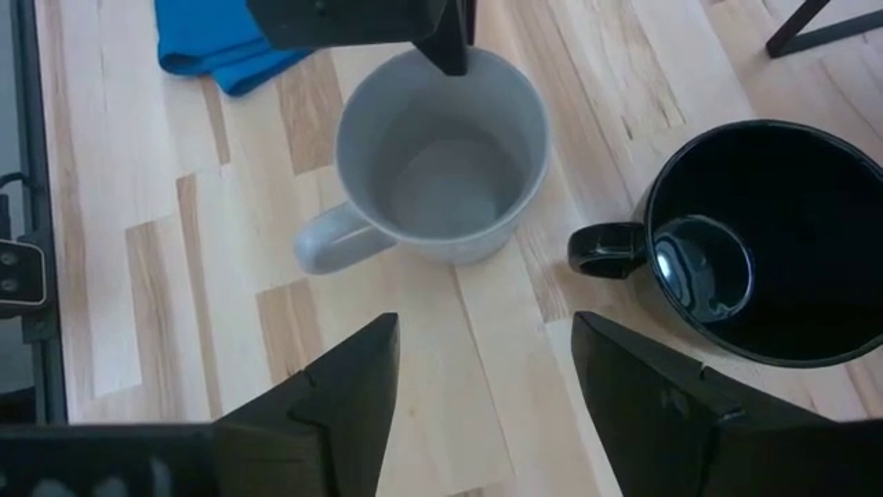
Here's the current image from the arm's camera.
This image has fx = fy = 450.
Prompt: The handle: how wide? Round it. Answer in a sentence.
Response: To grasp the handle, the gripper must open about 4 cm.

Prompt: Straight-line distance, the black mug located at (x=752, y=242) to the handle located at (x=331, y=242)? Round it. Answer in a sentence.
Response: In the real scene, the black mug and the handle are separated by 24 cm, point to point.

